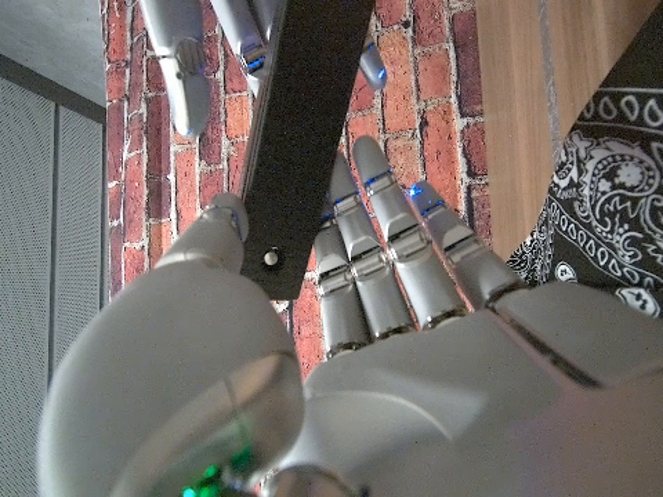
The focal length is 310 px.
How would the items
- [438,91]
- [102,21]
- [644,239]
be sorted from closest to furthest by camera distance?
[644,239], [438,91], [102,21]

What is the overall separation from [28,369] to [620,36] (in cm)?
166.4

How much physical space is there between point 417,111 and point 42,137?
1.477 meters

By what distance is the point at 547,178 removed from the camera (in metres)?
0.293

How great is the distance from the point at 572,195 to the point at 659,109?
82mm

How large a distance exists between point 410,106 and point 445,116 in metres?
0.065

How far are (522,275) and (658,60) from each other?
21.7 centimetres

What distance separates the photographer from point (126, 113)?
2.503ft

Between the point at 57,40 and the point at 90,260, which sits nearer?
the point at 57,40

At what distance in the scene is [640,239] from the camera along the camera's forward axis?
0.152 meters

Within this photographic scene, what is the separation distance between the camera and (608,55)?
196mm

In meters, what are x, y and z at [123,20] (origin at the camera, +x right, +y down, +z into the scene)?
(-0.521, -0.528, 0.796)

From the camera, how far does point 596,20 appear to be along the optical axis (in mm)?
208

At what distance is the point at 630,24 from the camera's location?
175mm

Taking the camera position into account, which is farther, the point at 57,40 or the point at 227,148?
the point at 57,40

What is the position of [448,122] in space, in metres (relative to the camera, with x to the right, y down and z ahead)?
(0.213, -0.210, 0.557)

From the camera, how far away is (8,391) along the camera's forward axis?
1072 millimetres

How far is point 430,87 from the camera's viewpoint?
1.871 feet

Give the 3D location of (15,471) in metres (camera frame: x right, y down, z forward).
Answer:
(-1.086, 0.707, 1.067)

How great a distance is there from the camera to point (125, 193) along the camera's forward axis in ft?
2.425

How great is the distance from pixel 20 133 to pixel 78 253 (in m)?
0.447

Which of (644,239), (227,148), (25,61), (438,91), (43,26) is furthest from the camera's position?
(25,61)

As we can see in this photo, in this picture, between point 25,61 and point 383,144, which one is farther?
point 25,61
